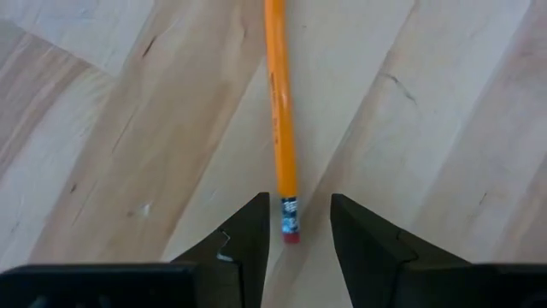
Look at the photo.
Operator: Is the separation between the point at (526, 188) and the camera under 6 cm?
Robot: no
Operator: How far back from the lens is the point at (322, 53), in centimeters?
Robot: Maybe 11.1 cm.
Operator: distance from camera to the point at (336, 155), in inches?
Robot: Looks like 4.6 in.
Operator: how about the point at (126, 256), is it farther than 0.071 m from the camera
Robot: yes
